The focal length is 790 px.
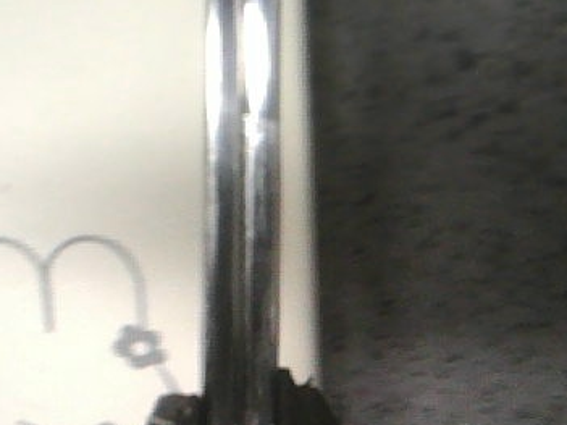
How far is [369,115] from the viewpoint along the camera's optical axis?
0.18 meters

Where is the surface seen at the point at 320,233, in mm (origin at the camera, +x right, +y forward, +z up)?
(8, 183, -5)

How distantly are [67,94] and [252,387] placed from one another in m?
0.09

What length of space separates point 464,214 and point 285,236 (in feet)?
0.13

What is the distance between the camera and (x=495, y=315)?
18.6cm

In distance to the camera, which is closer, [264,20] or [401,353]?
[264,20]

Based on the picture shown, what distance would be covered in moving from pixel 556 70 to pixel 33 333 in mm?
131

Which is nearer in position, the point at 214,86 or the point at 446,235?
the point at 214,86

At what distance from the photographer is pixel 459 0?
17.4 centimetres

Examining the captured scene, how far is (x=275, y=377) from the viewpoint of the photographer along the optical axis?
117 mm

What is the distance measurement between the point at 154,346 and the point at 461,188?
0.08 metres

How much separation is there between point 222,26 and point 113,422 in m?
0.11

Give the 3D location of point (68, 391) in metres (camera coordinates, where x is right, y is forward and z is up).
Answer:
(-0.051, 0.187, -0.043)

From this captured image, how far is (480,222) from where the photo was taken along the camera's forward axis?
18.2 centimetres

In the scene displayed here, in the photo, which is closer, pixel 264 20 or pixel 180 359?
pixel 264 20

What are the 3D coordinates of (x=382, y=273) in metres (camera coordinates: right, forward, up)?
(0.023, 0.184, -0.014)

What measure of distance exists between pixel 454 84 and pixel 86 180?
0.276 ft

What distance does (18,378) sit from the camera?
7.34 inches

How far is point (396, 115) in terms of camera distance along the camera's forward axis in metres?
0.18

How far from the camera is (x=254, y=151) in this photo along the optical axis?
111 millimetres

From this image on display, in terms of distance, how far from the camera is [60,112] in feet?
0.58
